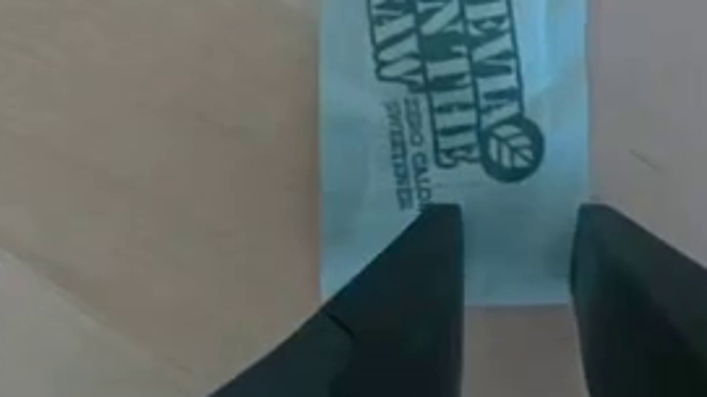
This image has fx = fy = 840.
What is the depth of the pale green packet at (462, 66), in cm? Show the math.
Real size ≈ 3.4 cm
Edge pixels: (319, 66), (585, 66)
Apparent size = 585 - 319 = 266 px
Depth = focal length × real size / apparent size = 840 × 3.4 / 266 = 10.7 cm
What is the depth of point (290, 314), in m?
0.108
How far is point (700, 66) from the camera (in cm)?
10.5
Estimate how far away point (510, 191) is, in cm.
10.6
